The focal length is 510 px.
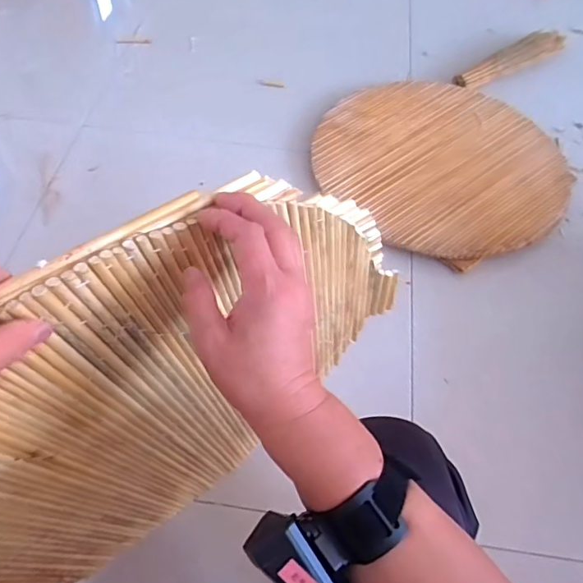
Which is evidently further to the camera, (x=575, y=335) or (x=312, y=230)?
(x=575, y=335)

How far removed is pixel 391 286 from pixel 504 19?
127.3 cm

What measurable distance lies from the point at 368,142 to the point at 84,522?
933 mm

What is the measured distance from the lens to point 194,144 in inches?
46.67

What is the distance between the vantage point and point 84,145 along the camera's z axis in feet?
3.83

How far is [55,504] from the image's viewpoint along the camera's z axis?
481mm

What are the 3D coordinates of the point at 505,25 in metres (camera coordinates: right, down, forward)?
(0.604, -0.755, 1.450)

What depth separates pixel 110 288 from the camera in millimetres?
328

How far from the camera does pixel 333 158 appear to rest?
1.13m

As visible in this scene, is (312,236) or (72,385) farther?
(312,236)

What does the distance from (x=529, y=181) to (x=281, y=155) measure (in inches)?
21.13

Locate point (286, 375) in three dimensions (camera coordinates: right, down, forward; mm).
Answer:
(-3, 50, 303)

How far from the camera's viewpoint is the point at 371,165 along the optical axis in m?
1.13

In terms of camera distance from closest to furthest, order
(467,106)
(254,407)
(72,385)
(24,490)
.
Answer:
(254,407)
(72,385)
(24,490)
(467,106)

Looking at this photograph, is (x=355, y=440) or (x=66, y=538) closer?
(x=355, y=440)

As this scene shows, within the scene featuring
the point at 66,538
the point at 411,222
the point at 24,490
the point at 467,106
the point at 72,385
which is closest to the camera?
the point at 72,385

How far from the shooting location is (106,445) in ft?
1.53

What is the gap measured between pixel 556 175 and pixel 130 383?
1025mm

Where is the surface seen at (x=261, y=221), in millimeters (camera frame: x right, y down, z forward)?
(-19, -44, 320)

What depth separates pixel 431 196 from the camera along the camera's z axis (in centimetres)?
107.8

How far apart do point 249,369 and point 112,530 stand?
0.44m

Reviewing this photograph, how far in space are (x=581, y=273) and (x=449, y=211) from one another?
11.30 inches

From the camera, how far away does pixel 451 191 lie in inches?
42.26
